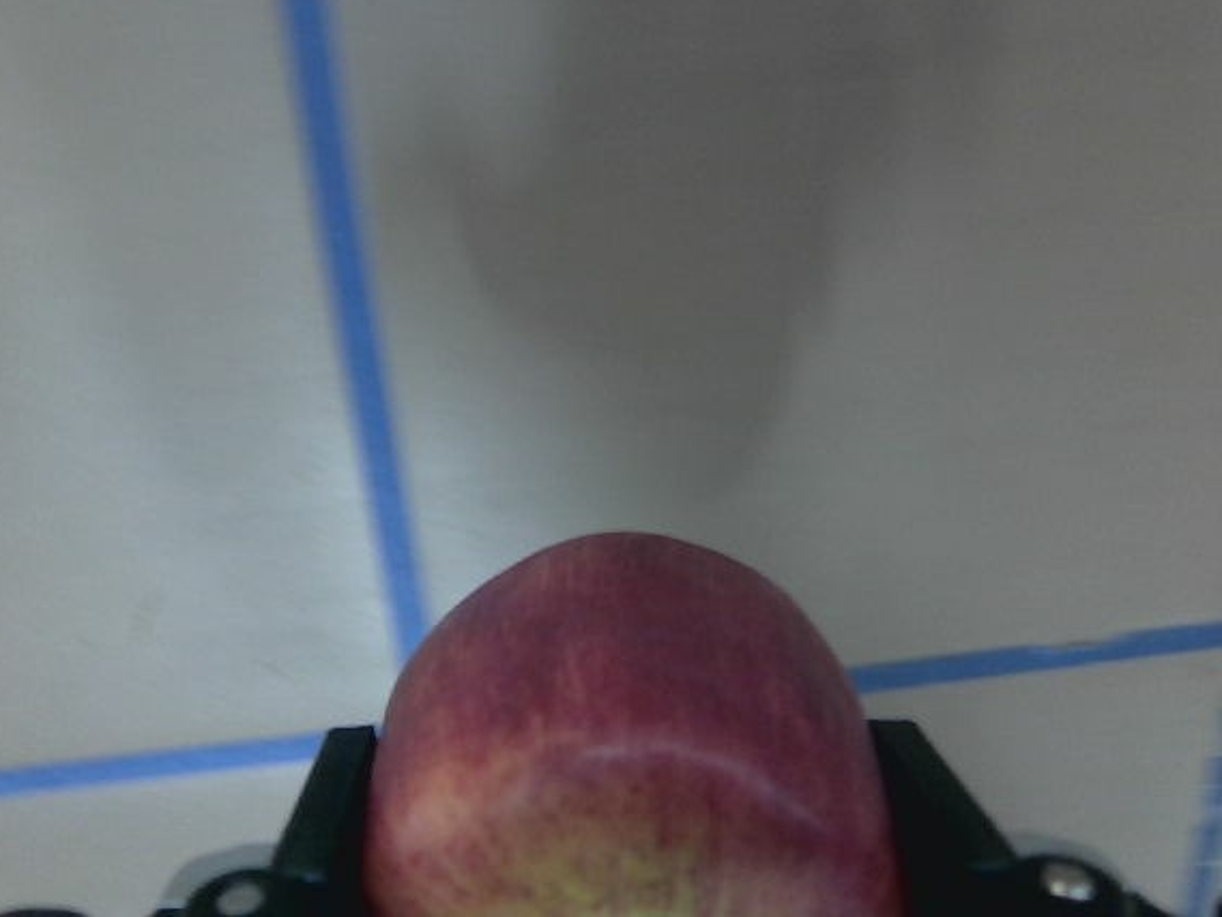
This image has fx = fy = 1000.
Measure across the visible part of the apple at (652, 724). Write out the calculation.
True span ≈ 6.6 cm
Endpoints: (383, 724), (866, 724)
Span in pixels = 866 − 383 = 483 px
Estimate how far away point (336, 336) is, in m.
0.243
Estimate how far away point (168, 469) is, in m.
0.254
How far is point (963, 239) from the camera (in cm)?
24.1
